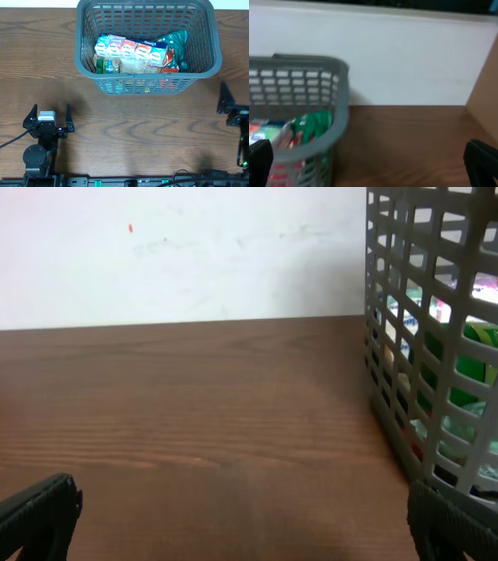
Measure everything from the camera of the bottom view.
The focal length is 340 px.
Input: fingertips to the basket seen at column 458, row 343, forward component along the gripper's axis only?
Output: about 102 millimeters
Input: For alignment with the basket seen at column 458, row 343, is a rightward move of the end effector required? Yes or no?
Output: yes
